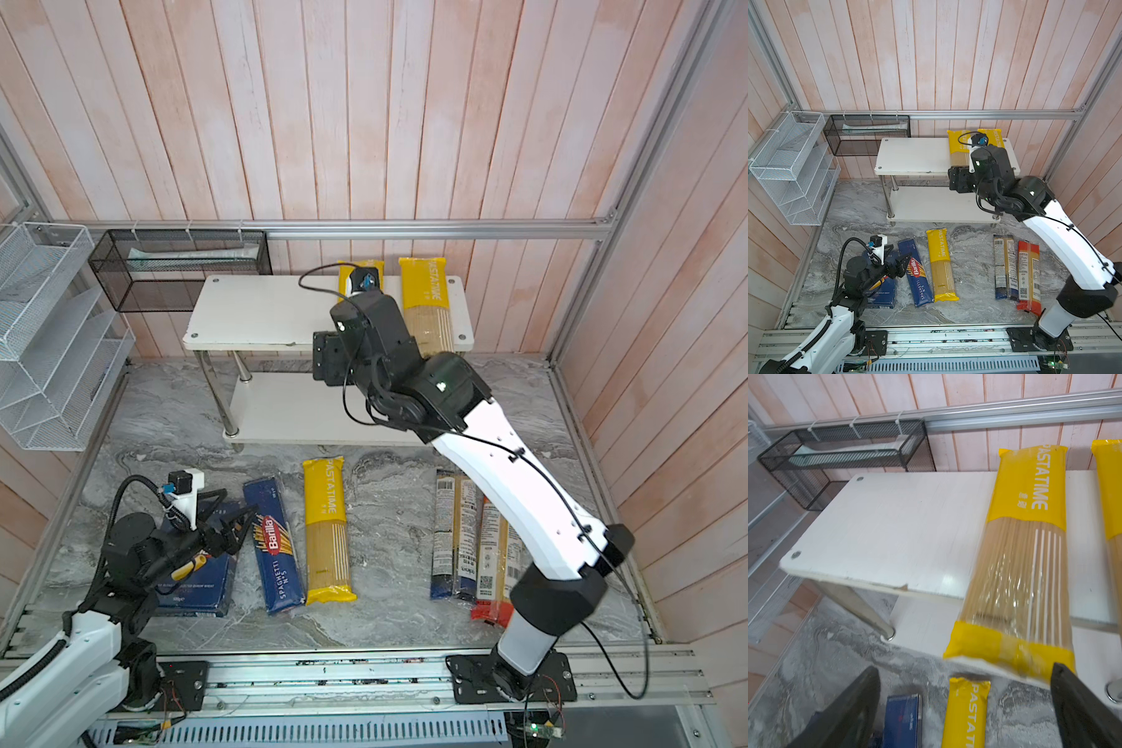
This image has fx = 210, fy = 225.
* **the spot at (827, 559) ↔ the yellow bag located at (1024, 555) distance:** 23.6 cm.
* **the yellow bag located at (1024, 555) range from camera:** 17.5 cm.
* **est. distance the top board located at (904, 529) to the spot at (989, 503):** 11.4 cm.
* **the spot at (941, 485) depth (from camera):** 31.2 cm.
* **the top board located at (904, 529) camera distance:** 27.6 cm.
* **closer: the spot at (992, 703) or the spot at (827, 559):** The spot at (827, 559).
* **depth at the spot at (1101, 576):** 16.8 cm.
* **closer to camera (the spot at (1106, 591) vs the spot at (989, 503)):** The spot at (1106, 591).
